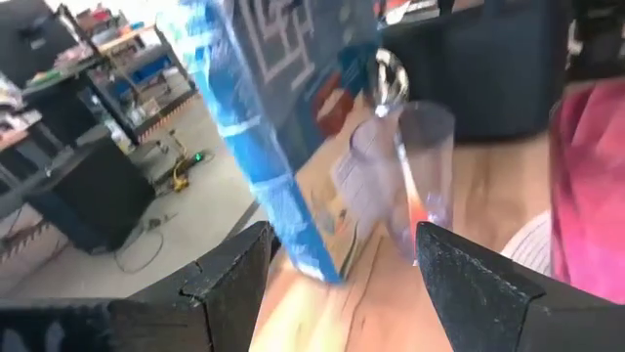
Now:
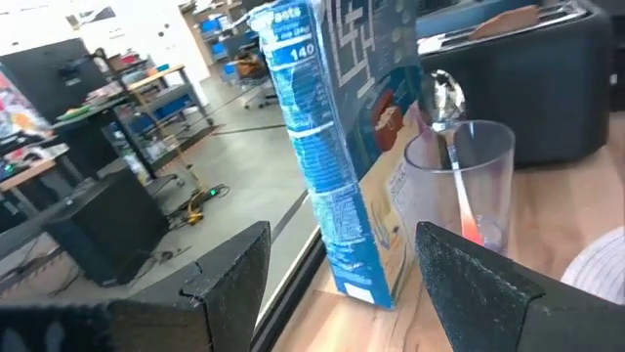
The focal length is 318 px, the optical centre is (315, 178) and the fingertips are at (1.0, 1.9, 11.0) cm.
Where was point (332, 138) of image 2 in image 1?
[261, 132]
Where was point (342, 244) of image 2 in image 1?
[285, 231]
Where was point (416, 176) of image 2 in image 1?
[363, 161]
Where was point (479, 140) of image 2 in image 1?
[421, 124]
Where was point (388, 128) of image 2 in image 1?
[334, 113]
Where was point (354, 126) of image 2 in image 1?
[290, 117]
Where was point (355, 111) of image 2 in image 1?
[290, 102]
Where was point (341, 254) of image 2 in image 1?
[286, 240]
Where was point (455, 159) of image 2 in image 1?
[401, 144]
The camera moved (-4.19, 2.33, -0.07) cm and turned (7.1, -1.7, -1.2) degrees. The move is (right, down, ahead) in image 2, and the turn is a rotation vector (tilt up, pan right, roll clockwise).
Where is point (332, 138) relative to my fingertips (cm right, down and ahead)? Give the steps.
Same point in image 1: (261, 132)
Lens distortion: small
With the camera's turn undone = (261, 132) rotated by (-7.1, 1.7, 1.2) degrees = (272, 171)
Shift in x = 272 - 332 = -60 px
Pixels from centre = 272 - 315 = -43 px
Depth = (focal length * move right - pixels from centre * move ahead) / shift = (318 * (-4.19) - (-43) * (-0.07)) / (-60) = (-1332.42 - 3.01) / (-60) = -1335.43 / (-60) = 22.3 cm
Right of the camera = (x - centre x) * depth / focal length = (332 - 315) * 22.3 / 318 = 1.2 cm
Down from the camera = (y - centre y) * depth / focal length = (138 - 178) * 22.3 / 318 = -2.8 cm
From the fingertips = (right, down, depth) - fingertips = (1.2, -2.8, 22.3) - (1.0, 1.9, 11.0) = (0.2, -4.7, 11.3) cm
Between the fingers? no
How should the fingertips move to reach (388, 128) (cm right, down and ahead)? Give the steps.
Same point in image 1: (334, 113)
Lens distortion: small
With the camera's turn undone = (334, 113) rotated by (-7.1, 1.7, 1.2) degrees = (344, 154)
Shift in x = 344 - 388 = -44 px
Pixels from centre = 344 - 315 = 29 px
Depth = (focal length * move right - pixels from centre * move ahead) / shift = (318 * (-4.19) - 29 * (-0.07)) / (-44) = (-1332.42 - (-2.03)) / (-44) = -1330.39 / (-44) = 30.2 cm
Right of the camera = (x - centre x) * depth / focal length = (388 - 315) * 30.2 / 318 = 6.9 cm
Down from the camera = (y - centre y) * depth / focal length = (128 - 178) * 30.2 / 318 = -4.7 cm
From the fingertips = (right, down, depth) - fingertips = (6.9, -4.7, 30.2) - (1.0, 1.9, 11.0) = (5.9, -6.6, 19.2) cm
Between the fingers? no
